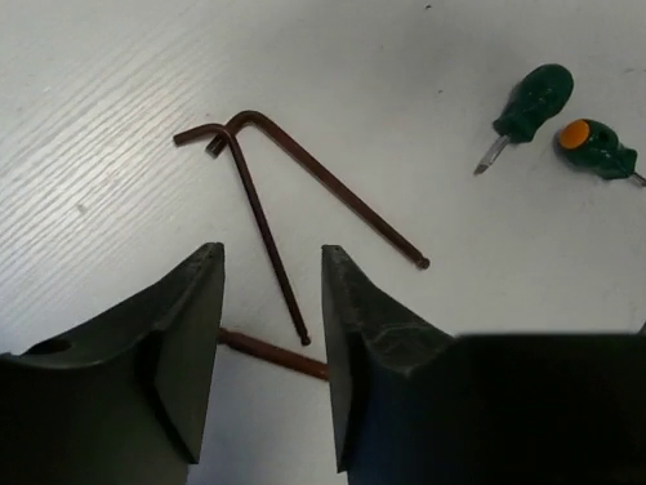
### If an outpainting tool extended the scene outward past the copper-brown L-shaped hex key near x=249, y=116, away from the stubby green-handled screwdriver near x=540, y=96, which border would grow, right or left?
left

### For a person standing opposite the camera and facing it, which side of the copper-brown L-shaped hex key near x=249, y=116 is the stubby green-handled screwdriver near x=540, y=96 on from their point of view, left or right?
left

